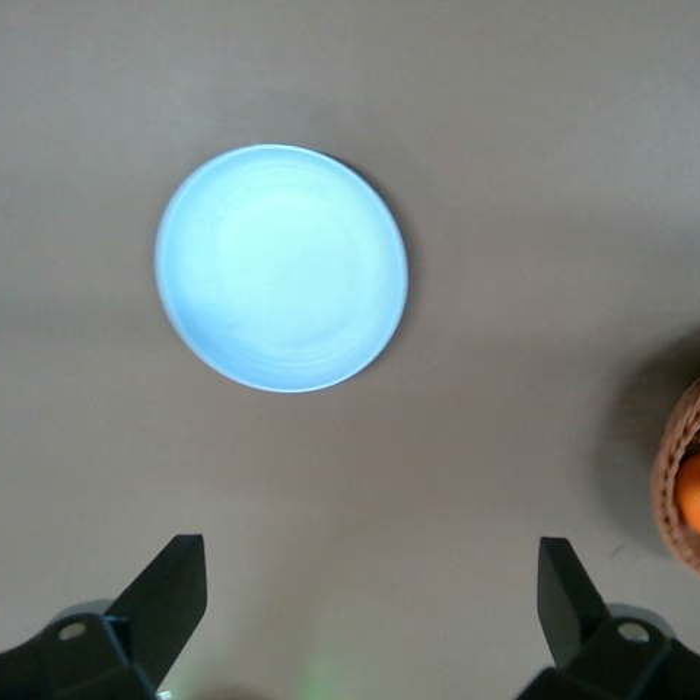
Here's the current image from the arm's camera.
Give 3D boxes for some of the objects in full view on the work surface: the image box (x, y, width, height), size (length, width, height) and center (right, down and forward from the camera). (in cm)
- light blue plate: [155, 144, 253, 248], [19.6, 19.2, 2.0], [-5.4, -6.2, 47.0] cm

